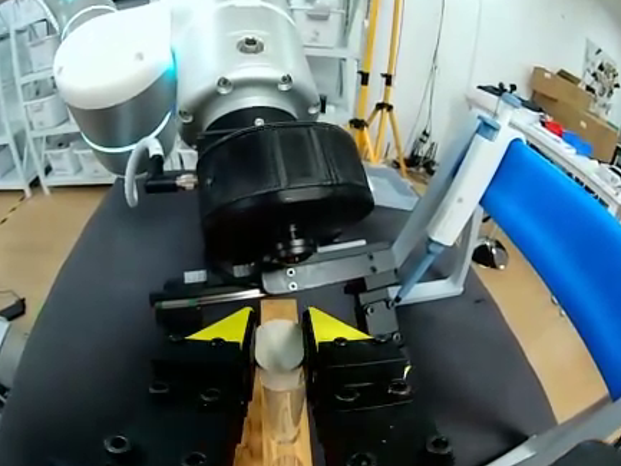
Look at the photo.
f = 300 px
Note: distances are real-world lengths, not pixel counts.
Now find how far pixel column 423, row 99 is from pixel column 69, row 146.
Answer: about 286 centimeters
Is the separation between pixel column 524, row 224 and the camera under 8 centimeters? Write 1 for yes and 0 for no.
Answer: 0
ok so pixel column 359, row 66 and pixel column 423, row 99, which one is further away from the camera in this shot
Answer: pixel column 423, row 99
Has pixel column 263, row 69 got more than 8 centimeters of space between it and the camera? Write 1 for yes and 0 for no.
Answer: 1
